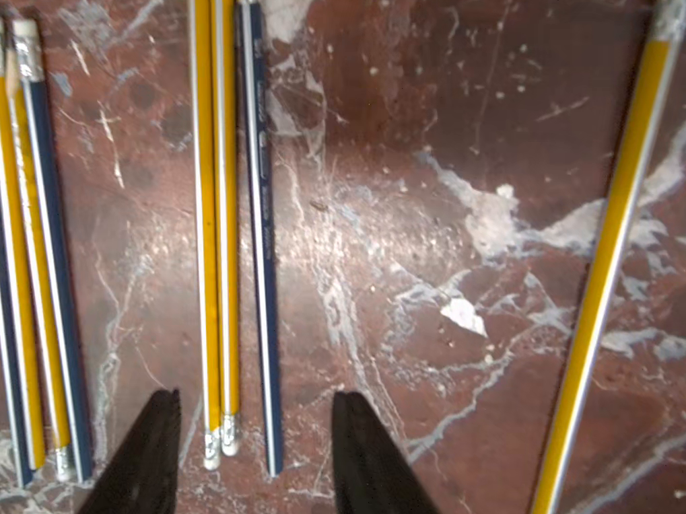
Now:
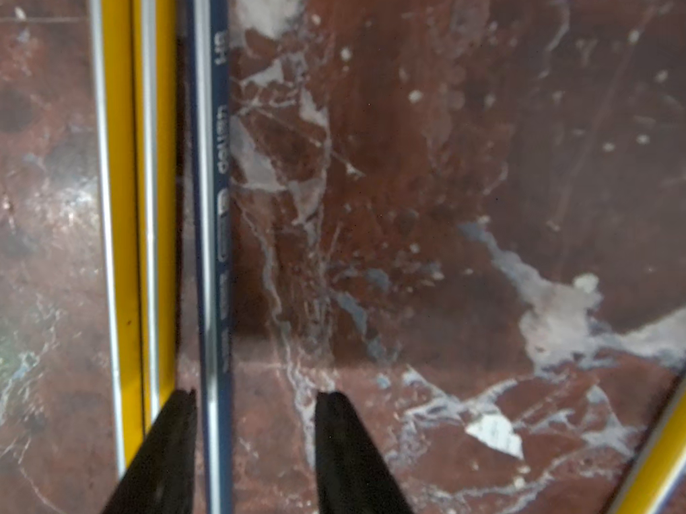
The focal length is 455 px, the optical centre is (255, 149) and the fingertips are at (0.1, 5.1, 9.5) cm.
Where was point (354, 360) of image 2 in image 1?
[355, 255]
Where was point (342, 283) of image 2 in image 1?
[341, 197]
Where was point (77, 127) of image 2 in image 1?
[179, 102]
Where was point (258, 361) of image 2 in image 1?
[291, 257]
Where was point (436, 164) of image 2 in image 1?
[392, 113]
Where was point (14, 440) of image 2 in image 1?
[133, 324]
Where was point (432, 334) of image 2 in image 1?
[406, 233]
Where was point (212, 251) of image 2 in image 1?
[257, 172]
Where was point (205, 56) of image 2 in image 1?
[250, 53]
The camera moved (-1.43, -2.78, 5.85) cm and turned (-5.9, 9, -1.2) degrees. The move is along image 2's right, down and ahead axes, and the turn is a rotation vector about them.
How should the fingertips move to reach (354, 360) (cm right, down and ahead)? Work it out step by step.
Same point in image 1: (355, 255)
Lens distortion: small
Corrected for the turn = (355, 255) rotated by (5.9, -9, 1.2) degrees = (279, 206)
Parallax in y = 206 - 360 = -154 px
Pixels from centre = 206 - 149 = 57 px
Depth = (focal length × move down - pixels from centre × move ahead) / parallax = (455 × (-2.78) - 57 × 5.85) / (-154) = (-1264.9 - 333.45) / (-154) = -1598.35 / (-154) = 10.4 cm
Right of the camera ≈ 2.3 cm
Down from the camera ≈ 4.4 cm
From the fingertips = (right, down, depth) - fingertips = (2.3, 4.4, 10.4) - (0.1, 5.1, 9.5) = (2.2, -0.7, 0.9) cm
Would the fingertips close on that exact spot? maybe
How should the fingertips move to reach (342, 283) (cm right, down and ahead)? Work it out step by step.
Same point in image 1: (341, 197)
Lens distortion: small
Corrected for the turn = (341, 197) rotated by (5.9, -9, 1.2) degrees = (268, 150)
Parallax in y = 150 - 283 = -133 px
Pixels from centre = 150 - 149 = 1 px
Depth = (focal length × move down - pixels from centre × move ahead) / parallax = (455 × (-2.78) - 1 × 5.85) / (-133) = (-1264.9 - 5.85) / (-133) = -1270.75 / (-133) = 9.6 cm
Right of the camera ≈ 1.8 cm
Down from the camera ≈ 2.6 cm
From the fingertips = (right, down, depth) - fingertips = (1.8, 2.6, 9.6) - (0.1, 5.1, 9.5) = (1.7, -2.5, 0.1) cm
Would the fingertips close on that exact spot? no
